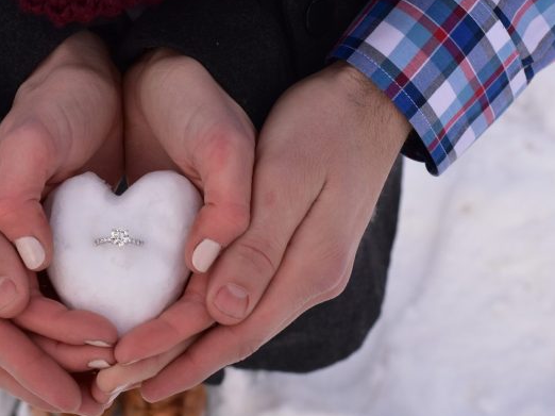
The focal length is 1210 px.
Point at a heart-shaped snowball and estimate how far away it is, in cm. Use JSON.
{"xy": [120, 244], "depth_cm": 49.7}
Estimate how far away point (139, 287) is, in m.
0.489
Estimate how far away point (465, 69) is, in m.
0.522
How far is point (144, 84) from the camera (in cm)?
54.4
